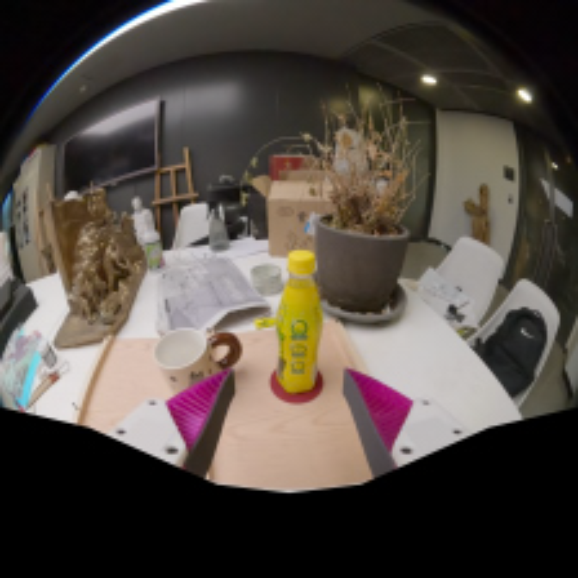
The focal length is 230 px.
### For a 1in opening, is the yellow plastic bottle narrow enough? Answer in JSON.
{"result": false}

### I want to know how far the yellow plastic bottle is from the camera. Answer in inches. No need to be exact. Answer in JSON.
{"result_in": 10}

